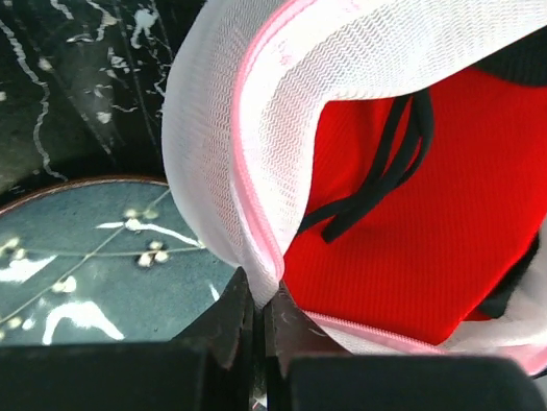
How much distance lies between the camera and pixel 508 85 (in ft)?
0.608

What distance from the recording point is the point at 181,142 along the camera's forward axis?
0.468ft

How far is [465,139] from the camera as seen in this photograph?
0.185 metres

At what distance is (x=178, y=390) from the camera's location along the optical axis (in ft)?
0.104

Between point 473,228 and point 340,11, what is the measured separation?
0.110 metres

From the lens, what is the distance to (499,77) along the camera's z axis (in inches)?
7.32

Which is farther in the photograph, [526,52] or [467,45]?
[526,52]

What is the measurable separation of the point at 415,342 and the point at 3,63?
227 millimetres

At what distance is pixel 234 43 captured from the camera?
0.129 m

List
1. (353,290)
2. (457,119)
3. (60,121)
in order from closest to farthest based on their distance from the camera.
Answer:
1. (353,290)
2. (457,119)
3. (60,121)

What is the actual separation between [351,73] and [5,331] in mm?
223

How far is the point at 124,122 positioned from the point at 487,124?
184 millimetres

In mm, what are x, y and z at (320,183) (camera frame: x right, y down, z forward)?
(19, -9, 167)

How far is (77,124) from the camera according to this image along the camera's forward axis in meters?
0.217

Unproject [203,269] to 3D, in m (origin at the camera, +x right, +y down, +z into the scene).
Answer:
(-0.045, 0.041, 0.257)

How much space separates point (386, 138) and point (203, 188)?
8.5 centimetres

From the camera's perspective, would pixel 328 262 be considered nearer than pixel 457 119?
Yes

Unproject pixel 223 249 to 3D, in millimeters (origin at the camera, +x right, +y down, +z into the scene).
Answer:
(-17, 15, 136)

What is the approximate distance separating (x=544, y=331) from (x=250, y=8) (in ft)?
0.576

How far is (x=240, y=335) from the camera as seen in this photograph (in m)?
0.084

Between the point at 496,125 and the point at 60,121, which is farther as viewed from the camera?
the point at 60,121

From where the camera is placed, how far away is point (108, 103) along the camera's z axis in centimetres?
22.1

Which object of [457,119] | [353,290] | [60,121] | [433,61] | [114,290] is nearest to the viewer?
[433,61]
